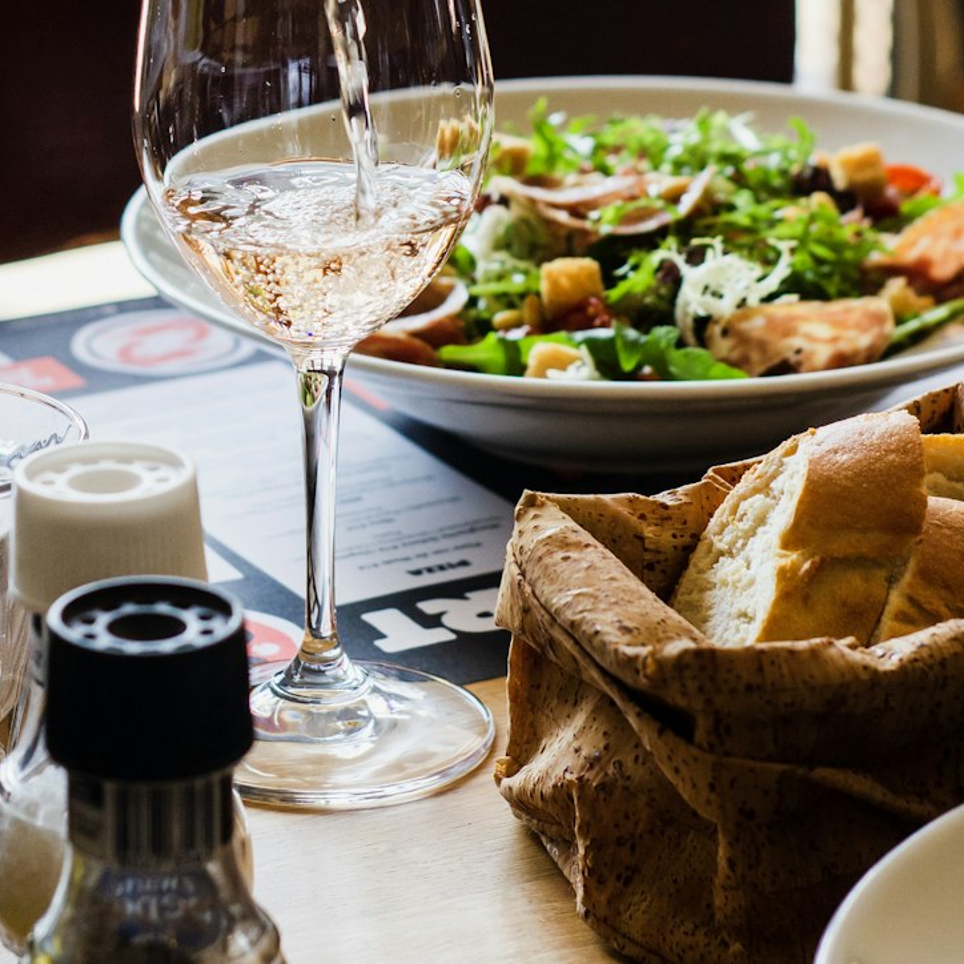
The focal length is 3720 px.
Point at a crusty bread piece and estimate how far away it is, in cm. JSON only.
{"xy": [811, 535], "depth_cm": 75.0}
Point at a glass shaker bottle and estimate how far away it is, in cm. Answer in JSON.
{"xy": [51, 562], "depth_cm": 70.1}
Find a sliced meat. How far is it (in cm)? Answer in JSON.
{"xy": [803, 334], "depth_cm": 97.1}
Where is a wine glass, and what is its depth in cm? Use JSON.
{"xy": [317, 203], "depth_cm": 82.2}
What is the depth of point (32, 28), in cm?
132.1
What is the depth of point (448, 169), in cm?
82.8
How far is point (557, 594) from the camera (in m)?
0.740
